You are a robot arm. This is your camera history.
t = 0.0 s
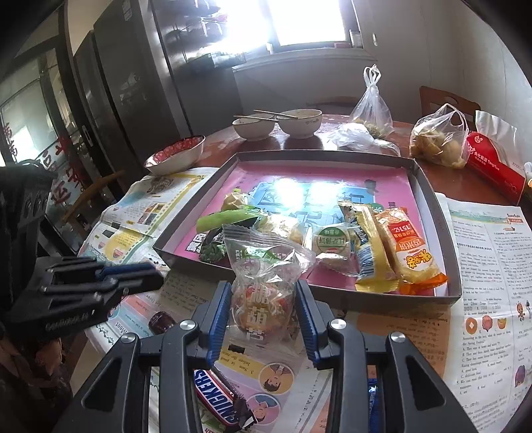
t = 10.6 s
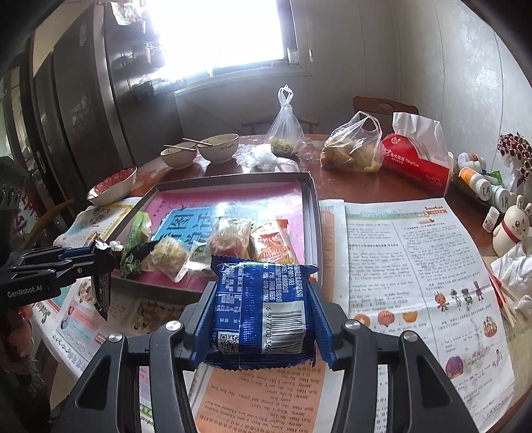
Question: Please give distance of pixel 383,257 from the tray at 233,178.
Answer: 270 millimetres

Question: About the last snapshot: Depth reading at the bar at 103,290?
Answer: 147 millimetres

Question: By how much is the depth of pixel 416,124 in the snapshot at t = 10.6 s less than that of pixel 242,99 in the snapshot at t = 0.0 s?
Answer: 888 millimetres

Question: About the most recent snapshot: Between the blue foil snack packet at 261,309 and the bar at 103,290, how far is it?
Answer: 162 millimetres

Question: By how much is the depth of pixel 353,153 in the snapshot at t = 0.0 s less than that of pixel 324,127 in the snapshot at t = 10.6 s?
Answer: 873 millimetres

